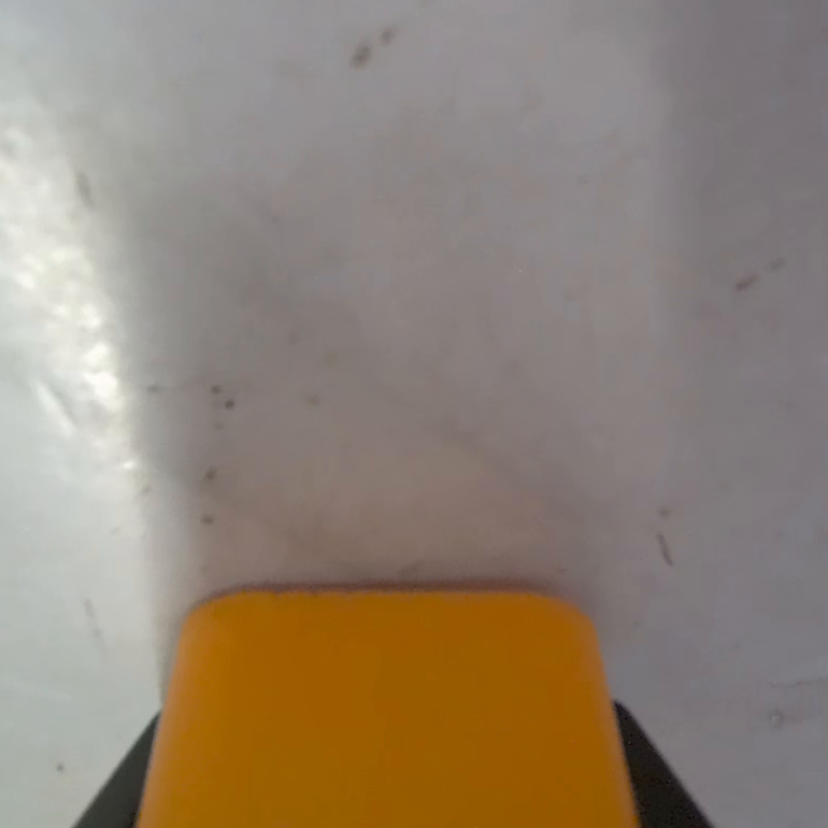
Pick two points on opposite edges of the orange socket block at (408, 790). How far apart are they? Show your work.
Real size ~ 4.6 cm
Endpoints: (145, 790), (630, 790)
Size in pixels = 630 - 145 = 485 px
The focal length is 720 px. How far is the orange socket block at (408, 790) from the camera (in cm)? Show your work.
Depth = focal length * real size / size in pixels = 720 * 4.6 / 485 = 6.8 cm
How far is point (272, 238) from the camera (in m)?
0.060
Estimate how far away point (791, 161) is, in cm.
5.9
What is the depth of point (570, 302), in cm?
6.5
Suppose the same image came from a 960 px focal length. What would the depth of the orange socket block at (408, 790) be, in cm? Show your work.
Depth = focal length * real size / size in pixels = 960 * 4.6 / 485 = 9.1 cm
